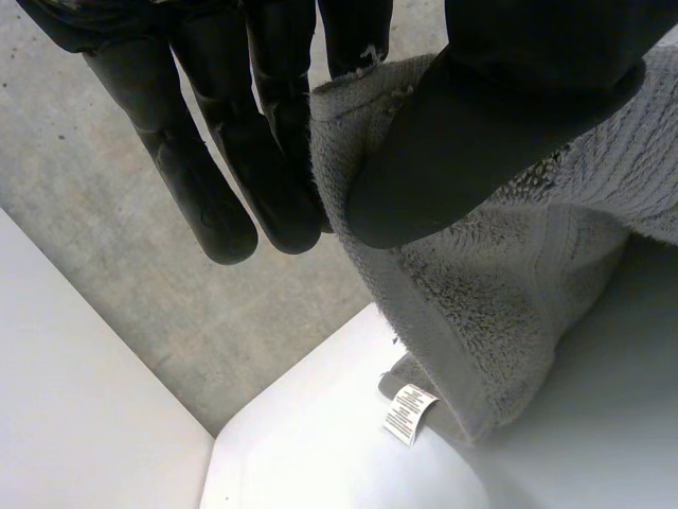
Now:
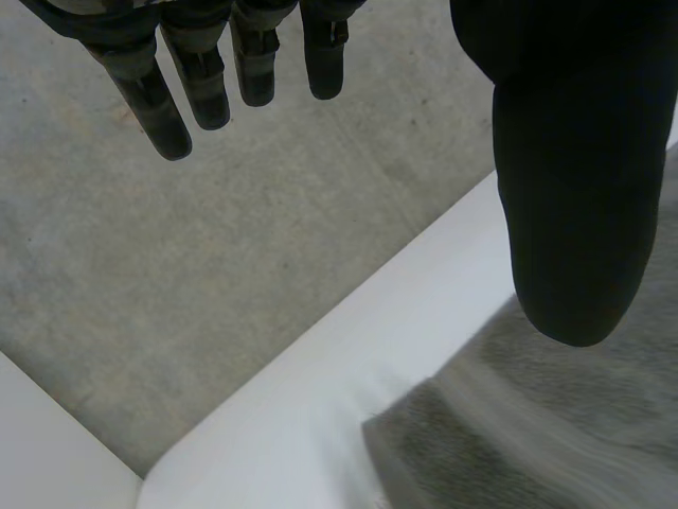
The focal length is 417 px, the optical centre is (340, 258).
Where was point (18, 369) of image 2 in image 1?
[109, 327]
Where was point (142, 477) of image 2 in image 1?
[214, 437]
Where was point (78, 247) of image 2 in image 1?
[161, 217]
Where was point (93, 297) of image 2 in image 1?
[173, 264]
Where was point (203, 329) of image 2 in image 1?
[271, 298]
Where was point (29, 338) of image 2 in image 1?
[117, 300]
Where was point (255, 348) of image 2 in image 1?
[320, 318]
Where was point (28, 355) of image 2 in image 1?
[116, 316]
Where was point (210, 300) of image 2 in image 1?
[278, 270]
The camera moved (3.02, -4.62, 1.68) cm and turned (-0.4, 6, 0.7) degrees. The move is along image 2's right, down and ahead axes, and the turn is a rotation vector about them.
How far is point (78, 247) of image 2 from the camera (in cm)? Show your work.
Same point in image 1: (161, 217)
Lens distortion: small
With the camera's turn undone = (161, 217) rotated by (0.4, -6, -0.7) degrees = (106, 214)
Shift in y = 214 − 247 = -33 px
Pixels from centre = 214 − 258 = -44 px
Depth = (focal length × move down − pixels from centre × move ahead) / shift = (417 × (-4.62) − (-44) × 1.68) / (-33) = (-1926.54 − (-73.92)) / (-33) = -1852.62 / (-33) = 56.1 cm
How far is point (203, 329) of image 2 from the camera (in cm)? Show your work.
Same point in image 1: (271, 298)
Lens distortion: small
With the camera's turn undone = (271, 298) rotated by (0.4, -6, -0.7) degrees = (226, 297)
Shift in y = 297 − 329 = -32 px
Pixels from centre = 297 − 258 = 39 px
Depth = (focal length × move down − pixels from centre × move ahead) / shift = (417 × (-4.62) − 39 × 1.68) / (-32) = (-1926.54 − 65.52) / (-32) = -1992.06 / (-32) = 62.3 cm
